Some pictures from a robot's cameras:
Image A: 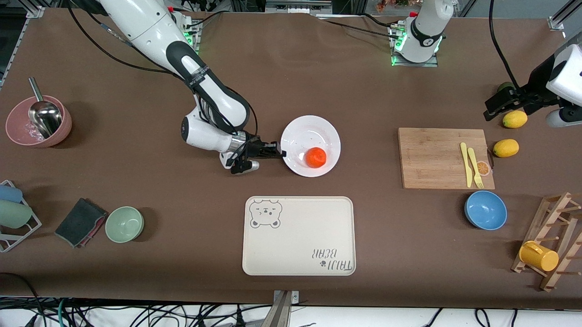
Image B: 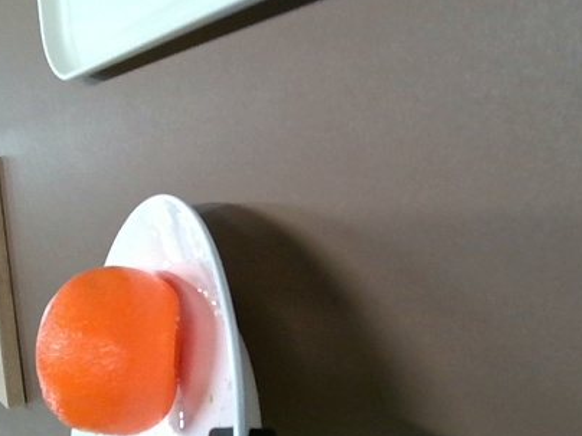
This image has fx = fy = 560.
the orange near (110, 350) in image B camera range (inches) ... 8.2
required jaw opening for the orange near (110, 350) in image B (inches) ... 2.2
